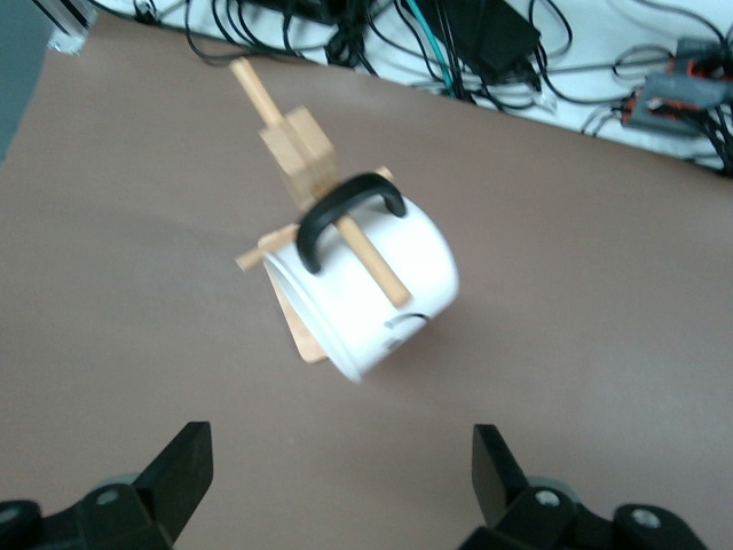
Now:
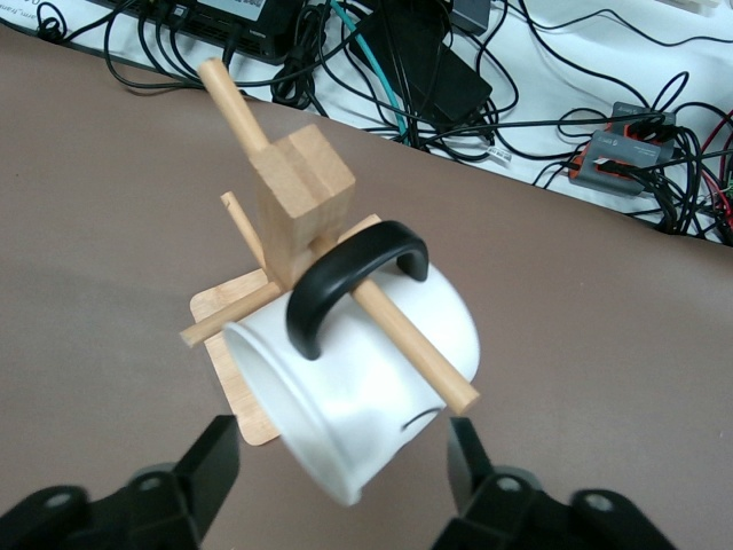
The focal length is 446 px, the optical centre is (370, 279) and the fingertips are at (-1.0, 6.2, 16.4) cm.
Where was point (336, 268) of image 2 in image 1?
[323, 208]
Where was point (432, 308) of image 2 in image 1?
[409, 238]
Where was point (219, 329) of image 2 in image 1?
[262, 258]
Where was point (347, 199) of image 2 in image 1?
[330, 160]
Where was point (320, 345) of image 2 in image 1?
[320, 265]
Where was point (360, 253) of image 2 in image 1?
[338, 197]
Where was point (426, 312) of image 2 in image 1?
[401, 240]
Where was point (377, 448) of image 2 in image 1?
[368, 341]
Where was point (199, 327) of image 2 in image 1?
[249, 256]
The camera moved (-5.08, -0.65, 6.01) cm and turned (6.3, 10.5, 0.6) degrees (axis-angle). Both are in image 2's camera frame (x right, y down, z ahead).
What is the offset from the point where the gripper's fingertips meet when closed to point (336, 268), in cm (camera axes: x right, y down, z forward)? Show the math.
In image 1: (323, 208)
Lens distortion: small
With the camera's turn undone = (323, 208) rotated by (-6.3, -10.5, -0.6) degrees = (238, 257)
Shift in x = 238 − 336 = -98 px
Pixels from centre = 238 − 370 = -132 px
Depth = (focal length × move right − pixels from centre × move ahead) / shift = (446 × (-5.08) − (-132) × 6.01) / (-98) = (-2265.68 − (-793.32)) / (-98) = -1472.36 / (-98) = 15.0 cm
Right of the camera = (x − centre x) × depth / focal length = (336 − 370) × 15.0 / 446 = -1.1 cm
Down from the camera = (y − centre y) × depth / focal length = (268 − 279) × 15.0 / 446 = -0.4 cm
From the fingertips = (right, down, depth) − fingertips = (-1.1, -0.4, 15.0) − (-1.0, 6.2, 16.4) = (-0.1, -6.6, -1.4) cm
Between the fingers? no
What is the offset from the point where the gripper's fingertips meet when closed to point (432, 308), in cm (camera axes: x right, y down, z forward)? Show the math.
In image 1: (409, 238)
Lens distortion: small
With the camera's turn undone = (409, 238) rotated by (-6.3, -10.5, -0.6) degrees = (327, 287)
Shift in x = 327 − 432 = -105 px
Pixels from centre = 327 − 370 = -43 px
Depth = (focal length × move right − pixels from centre × move ahead) / shift = (446 × (-5.08) − (-43) × 6.01) / (-105) = (-2265.68 − (-258.43)) / (-105) = -2007.25 / (-105) = 19.1 cm
Right of the camera = (x − centre x) × depth / focal length = (432 − 370) × 19.1 / 446 = 2.7 cm
Down from the camera = (y − centre y) × depth / focal length = (308 − 279) × 19.1 / 446 = 1.2 cm
From the fingertips = (right, down, depth) − fingertips = (2.7, 1.2, 19.1) − (-1.0, 6.2, 16.4) = (3.7, -5.0, 2.7) cm
Between the fingers? no
